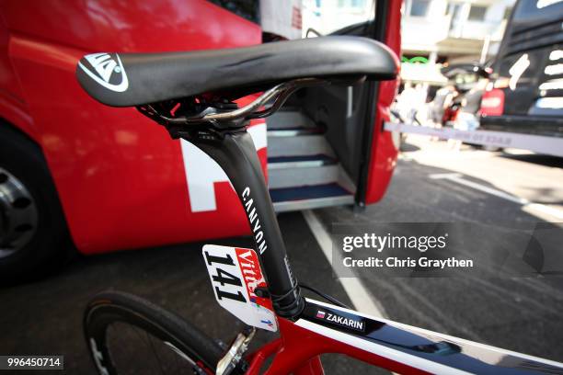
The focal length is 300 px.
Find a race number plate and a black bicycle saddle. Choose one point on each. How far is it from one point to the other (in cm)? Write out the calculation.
Race number plate: pixel (239, 285), depth ≈ 33.1 cm
Black bicycle saddle: pixel (231, 69), depth ≈ 22.7 cm
Gap across the image ≈ 20.0 cm
Depth gap = 33.1 − 22.7 = 10.4 cm
Straight-line distance = √(gap across the image² + depth gap²) = √(20.0² + 10.4²) = 22.5 cm
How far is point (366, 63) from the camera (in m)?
0.210
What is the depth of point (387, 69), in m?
0.215
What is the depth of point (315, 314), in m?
0.304
